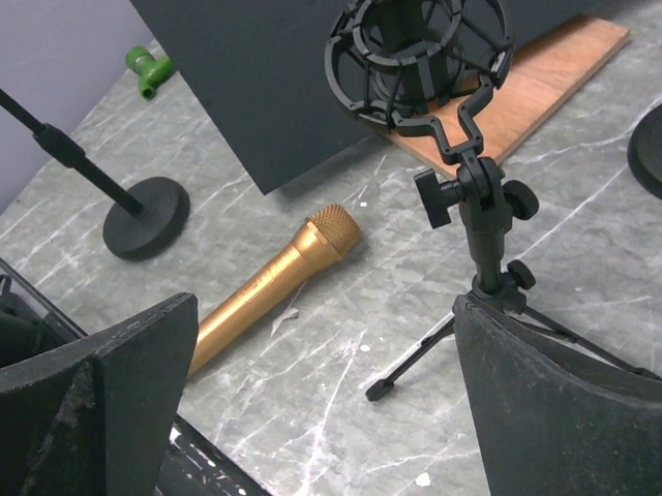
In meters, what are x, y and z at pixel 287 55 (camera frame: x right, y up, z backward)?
(-0.038, 0.167, -0.388)

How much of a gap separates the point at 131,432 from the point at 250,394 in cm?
29.8

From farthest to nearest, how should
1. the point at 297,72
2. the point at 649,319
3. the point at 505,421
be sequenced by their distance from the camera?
the point at 297,72 > the point at 649,319 > the point at 505,421

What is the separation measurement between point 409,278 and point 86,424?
322mm

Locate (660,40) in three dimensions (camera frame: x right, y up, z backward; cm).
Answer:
(30.8, 19.4, -40.8)

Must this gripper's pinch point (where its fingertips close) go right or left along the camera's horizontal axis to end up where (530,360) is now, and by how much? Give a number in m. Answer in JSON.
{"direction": "right", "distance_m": 0.042}

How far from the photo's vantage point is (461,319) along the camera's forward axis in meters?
0.14

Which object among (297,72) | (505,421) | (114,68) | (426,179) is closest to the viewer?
(505,421)

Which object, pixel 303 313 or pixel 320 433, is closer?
pixel 320 433

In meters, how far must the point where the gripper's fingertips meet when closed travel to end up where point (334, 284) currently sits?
0.26

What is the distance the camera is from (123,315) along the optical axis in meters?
0.48

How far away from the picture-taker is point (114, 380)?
9.6 centimetres

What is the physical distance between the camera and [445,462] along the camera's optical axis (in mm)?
313

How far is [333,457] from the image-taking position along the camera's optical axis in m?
0.34

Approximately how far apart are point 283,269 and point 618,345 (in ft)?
0.86

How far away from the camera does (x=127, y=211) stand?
51.7 centimetres

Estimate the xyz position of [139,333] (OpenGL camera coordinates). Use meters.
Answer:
(-0.046, -0.020, -0.108)

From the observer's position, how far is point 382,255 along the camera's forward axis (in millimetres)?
406

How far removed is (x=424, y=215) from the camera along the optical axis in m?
0.41

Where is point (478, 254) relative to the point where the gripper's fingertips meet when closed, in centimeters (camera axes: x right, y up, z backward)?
(8.3, 1.4, -9.4)

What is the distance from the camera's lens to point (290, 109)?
41.0 cm

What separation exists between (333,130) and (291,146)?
0.04 meters

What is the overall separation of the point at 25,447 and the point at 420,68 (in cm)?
20.4

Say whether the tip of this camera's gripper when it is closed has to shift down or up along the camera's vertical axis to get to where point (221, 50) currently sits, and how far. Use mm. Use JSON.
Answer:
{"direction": "up", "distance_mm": 184}

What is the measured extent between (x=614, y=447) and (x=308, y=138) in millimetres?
396

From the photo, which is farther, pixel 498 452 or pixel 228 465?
pixel 228 465
